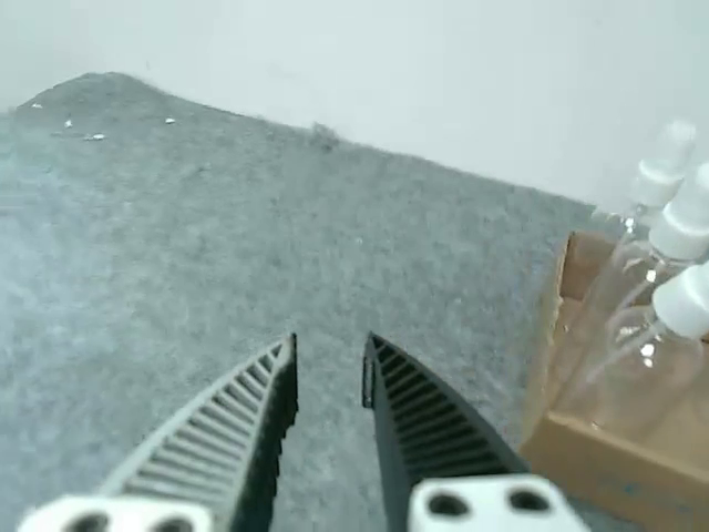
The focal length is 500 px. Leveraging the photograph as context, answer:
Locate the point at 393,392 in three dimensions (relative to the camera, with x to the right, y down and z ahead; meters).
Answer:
(0.009, 0.027, 0.109)

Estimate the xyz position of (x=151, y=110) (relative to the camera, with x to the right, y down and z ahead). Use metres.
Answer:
(-0.199, -0.157, 0.494)

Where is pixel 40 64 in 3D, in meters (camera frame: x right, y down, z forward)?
(-0.349, -0.229, 0.559)

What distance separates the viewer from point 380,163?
1.513 feet

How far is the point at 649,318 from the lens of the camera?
0.654 ft

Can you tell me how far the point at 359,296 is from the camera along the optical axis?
336 mm

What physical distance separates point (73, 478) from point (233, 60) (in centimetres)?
38.3

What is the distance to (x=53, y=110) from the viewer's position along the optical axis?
18.79 inches

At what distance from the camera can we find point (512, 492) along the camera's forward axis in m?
0.076

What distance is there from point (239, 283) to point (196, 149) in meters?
0.178

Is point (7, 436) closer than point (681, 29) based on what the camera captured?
Yes

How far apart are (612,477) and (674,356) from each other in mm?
76

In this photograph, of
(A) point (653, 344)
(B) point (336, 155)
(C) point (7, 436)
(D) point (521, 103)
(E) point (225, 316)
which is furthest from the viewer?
(B) point (336, 155)

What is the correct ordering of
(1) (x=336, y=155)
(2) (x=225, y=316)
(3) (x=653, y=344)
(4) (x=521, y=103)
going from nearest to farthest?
1. (3) (x=653, y=344)
2. (2) (x=225, y=316)
3. (4) (x=521, y=103)
4. (1) (x=336, y=155)

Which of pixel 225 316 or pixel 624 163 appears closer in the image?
pixel 225 316

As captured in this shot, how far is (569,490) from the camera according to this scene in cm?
25.3

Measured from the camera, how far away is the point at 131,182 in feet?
1.339

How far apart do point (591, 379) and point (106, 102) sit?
1.607 feet

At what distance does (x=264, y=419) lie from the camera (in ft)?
0.316

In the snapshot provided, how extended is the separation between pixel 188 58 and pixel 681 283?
46.9 cm

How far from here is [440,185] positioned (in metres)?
0.442

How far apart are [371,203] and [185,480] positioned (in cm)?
34.8

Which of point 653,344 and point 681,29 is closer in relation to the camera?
point 653,344
